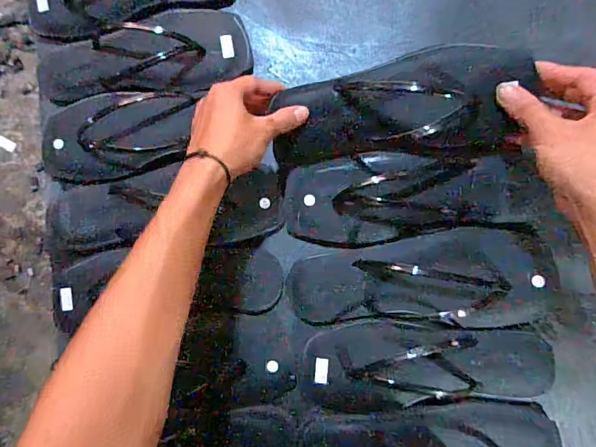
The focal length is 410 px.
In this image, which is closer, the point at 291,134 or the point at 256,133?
the point at 256,133

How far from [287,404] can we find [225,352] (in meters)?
0.082

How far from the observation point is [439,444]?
42.9 cm

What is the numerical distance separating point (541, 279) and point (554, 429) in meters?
0.149

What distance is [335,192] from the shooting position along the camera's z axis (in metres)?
0.446

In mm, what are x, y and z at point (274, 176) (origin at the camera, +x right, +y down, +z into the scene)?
(-29, -52, 445)

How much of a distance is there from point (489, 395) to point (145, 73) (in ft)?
1.630

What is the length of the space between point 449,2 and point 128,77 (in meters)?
0.363

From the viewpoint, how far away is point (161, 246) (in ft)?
0.889

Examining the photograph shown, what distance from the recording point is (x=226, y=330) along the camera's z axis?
0.437m

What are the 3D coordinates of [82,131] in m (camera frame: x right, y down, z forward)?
(-0.250, -0.107, 0.448)

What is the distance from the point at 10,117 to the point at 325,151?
383 millimetres

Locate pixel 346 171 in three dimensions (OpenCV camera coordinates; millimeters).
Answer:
(48, -57, 440)

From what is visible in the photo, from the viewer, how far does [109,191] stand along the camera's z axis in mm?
457

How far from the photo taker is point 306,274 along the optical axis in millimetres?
454

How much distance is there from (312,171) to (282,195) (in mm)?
42

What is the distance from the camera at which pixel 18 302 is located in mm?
490

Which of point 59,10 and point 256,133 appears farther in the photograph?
point 59,10

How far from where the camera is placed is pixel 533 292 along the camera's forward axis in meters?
0.433

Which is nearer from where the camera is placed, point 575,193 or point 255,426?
point 575,193

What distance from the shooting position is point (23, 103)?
46.8 centimetres
